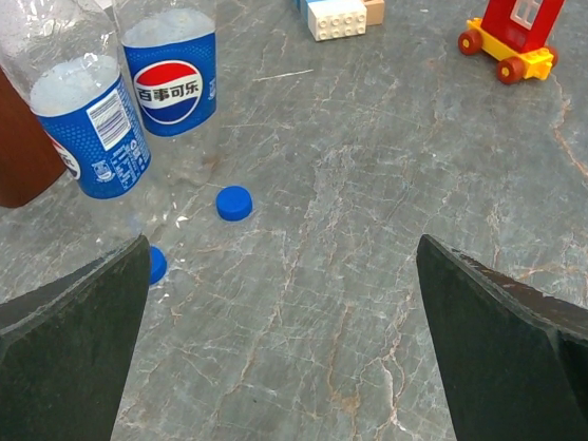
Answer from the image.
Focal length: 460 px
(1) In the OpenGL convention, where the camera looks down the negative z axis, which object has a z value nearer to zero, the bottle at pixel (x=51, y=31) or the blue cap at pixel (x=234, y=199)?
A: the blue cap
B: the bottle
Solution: B
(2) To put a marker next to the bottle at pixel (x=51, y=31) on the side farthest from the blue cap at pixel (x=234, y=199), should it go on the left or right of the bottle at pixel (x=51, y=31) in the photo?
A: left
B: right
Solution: A
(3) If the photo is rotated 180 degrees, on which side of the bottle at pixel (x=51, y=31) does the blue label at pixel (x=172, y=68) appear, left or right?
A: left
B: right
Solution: A
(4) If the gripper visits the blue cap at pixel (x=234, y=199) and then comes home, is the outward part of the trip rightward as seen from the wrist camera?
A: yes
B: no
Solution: B
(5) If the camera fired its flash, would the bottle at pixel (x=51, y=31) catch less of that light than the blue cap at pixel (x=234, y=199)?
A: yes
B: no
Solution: B
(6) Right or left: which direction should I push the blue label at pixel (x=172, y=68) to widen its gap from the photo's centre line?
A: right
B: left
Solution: B
